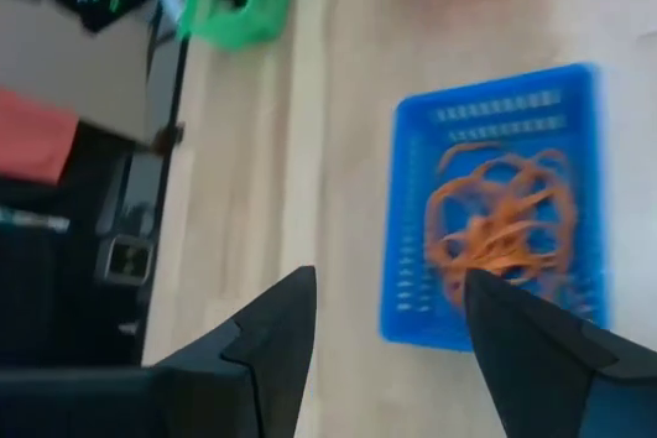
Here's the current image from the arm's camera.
What side-to-side motion aligns the claw with the green basket located at (246, 25)? Round it.
12 cm to the left
sideways + vertical offset from gripper axis to the blue basket located at (527, 110)
Round it.
9 cm to the right / 3 cm up
Compute the distance along the gripper's forward axis from the finger tips to the blue basket located at (527, 110). Round it.
15 cm
How far to go forward till I'm level with the green basket located at (246, 25)? Round it.
36 cm
